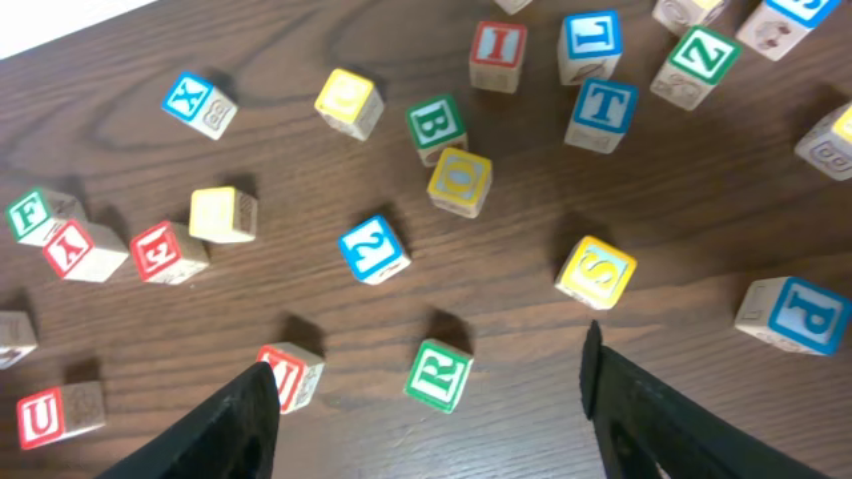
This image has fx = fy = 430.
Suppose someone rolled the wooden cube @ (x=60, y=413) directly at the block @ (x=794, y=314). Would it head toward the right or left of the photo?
Right
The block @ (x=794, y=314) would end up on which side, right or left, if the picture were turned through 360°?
Right
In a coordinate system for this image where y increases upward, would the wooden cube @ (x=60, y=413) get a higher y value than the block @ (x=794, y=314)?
No
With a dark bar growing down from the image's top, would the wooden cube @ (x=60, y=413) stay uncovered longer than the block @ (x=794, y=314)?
Yes
